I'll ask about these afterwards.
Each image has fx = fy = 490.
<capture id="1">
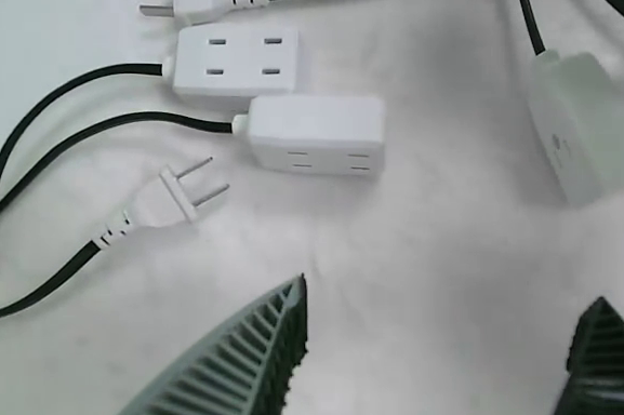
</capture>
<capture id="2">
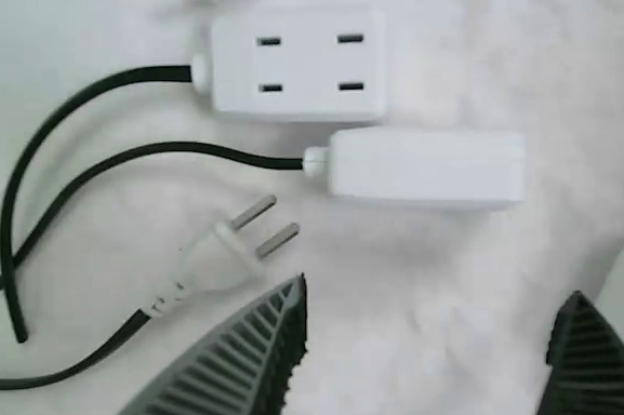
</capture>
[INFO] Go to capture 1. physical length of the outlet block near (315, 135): 0.046 metres
